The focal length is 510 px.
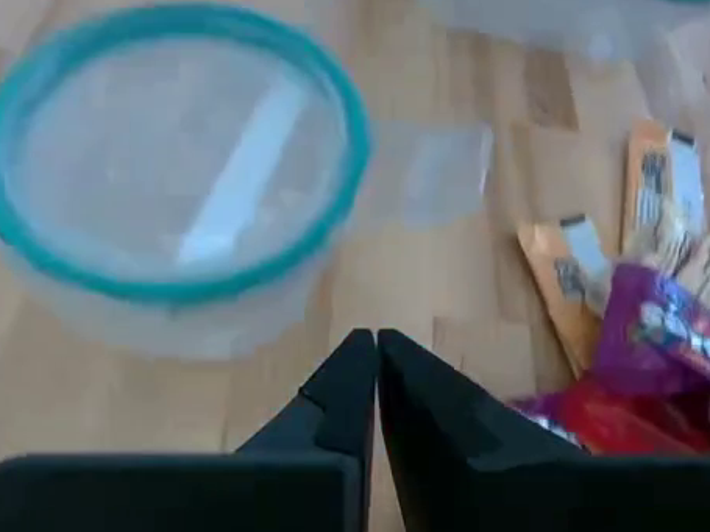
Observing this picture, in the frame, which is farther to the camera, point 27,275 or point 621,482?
point 27,275

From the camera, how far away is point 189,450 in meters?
0.18

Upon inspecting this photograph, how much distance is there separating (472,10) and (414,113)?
97 millimetres

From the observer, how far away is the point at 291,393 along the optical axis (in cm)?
19.5

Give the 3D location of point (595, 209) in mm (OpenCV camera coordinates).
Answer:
(121, -28, 260)

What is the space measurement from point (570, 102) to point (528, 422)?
281mm

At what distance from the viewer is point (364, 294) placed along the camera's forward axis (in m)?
0.22

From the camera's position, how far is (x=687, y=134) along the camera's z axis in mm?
298

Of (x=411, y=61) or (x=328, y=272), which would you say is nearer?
(x=328, y=272)

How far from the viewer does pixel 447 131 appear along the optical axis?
276mm

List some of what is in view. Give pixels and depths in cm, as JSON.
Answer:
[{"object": "purple sweets", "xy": [704, 334], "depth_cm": 18.7}]

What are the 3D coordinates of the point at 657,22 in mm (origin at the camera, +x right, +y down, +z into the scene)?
(204, -164, 347)

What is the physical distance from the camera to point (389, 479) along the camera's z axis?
0.604 ft

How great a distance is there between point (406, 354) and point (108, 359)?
0.483 feet

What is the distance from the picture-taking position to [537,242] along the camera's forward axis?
23.9 centimetres

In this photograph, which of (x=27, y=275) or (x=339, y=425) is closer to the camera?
(x=339, y=425)

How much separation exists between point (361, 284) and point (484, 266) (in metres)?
0.06

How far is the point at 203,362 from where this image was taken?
0.643ft
